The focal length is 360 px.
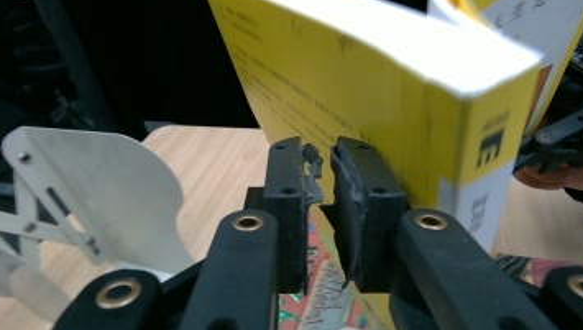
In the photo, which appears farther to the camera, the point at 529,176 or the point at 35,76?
the point at 35,76

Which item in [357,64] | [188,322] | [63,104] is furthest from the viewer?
[63,104]

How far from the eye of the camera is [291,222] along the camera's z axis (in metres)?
0.085

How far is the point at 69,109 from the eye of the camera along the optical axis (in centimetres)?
194.3

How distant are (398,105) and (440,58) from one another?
17mm

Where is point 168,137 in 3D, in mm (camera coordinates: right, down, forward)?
(-200, -45, 583)

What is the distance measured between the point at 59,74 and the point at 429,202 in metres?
2.018

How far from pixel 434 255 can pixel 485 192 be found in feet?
0.157

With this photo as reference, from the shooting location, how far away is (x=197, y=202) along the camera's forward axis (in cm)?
44.5

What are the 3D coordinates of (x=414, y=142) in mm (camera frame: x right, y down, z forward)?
(34, -6, 98)

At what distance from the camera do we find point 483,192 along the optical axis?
0.100 meters

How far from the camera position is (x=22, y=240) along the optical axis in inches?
11.74

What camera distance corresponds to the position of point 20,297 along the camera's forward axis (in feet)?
0.950

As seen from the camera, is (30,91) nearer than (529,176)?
No

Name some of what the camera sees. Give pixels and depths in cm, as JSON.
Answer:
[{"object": "back cover", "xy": [342, 86], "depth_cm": 12.2}]

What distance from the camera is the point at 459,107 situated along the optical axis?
78mm

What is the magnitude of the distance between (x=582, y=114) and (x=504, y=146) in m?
0.146

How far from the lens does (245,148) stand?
1.733 ft
